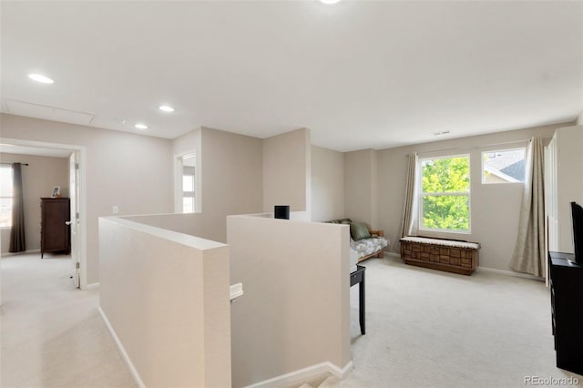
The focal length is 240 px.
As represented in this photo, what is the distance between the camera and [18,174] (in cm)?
562

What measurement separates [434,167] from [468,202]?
0.98 meters

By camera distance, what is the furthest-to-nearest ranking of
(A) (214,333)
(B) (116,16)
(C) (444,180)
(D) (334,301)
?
1. (C) (444,180)
2. (D) (334,301)
3. (B) (116,16)
4. (A) (214,333)

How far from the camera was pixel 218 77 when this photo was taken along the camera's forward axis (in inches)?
89.7

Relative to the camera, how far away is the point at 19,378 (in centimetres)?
186

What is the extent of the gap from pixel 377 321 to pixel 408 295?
97cm

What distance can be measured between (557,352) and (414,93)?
8.68 ft

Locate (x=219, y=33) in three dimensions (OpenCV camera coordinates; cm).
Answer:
(-49, -109, 165)

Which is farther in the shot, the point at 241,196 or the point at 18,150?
the point at 18,150

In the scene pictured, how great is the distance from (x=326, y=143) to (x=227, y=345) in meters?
4.68

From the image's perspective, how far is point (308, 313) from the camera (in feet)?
7.14

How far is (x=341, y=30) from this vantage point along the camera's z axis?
1626 mm

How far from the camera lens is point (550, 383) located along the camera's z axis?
72.9 inches

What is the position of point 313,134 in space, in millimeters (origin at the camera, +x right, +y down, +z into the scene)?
(410, -1097, 4453)

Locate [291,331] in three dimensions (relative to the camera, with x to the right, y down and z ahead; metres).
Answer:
(0.00, 1.31, 2.31)

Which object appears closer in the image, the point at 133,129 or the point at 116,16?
the point at 116,16

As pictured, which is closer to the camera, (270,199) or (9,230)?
(270,199)

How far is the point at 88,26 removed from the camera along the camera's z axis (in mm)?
1569

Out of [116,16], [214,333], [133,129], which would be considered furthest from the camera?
[133,129]

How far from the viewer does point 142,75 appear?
2213mm

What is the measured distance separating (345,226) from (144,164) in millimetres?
3897

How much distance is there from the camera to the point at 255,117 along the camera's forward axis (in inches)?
135

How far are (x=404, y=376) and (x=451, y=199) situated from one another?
13.6 ft
